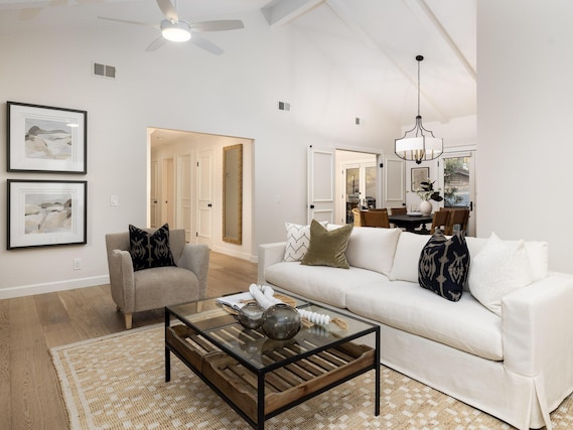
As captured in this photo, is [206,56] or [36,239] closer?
[36,239]

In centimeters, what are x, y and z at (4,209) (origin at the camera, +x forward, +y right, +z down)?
(393, -296, -5)

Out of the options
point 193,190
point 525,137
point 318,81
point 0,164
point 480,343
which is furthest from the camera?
point 193,190

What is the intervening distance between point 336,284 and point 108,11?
396cm

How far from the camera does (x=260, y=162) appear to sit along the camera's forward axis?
603cm

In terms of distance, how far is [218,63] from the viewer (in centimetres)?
541

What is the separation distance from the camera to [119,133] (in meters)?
4.62

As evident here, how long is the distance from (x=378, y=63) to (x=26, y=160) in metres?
5.59

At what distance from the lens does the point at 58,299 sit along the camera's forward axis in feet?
12.9

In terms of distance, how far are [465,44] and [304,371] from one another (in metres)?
5.51

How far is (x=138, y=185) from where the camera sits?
189 inches

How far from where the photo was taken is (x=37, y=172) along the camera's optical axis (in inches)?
160

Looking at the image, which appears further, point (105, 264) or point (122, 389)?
point (105, 264)

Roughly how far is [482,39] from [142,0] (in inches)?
143

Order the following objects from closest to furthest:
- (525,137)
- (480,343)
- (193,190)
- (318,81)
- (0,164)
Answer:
1. (480,343)
2. (525,137)
3. (0,164)
4. (318,81)
5. (193,190)

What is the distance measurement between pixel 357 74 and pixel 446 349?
20.1ft

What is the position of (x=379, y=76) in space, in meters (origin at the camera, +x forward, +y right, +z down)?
(6.98, 1.74, -2.61)

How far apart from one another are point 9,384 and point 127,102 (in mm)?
3465

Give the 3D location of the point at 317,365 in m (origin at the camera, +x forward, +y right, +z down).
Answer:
(1.90, 0.16, 0.76)

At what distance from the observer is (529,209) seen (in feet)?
10.4

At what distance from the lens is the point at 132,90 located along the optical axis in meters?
4.69

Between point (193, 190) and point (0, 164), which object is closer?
point (0, 164)

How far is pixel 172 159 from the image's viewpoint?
362 inches
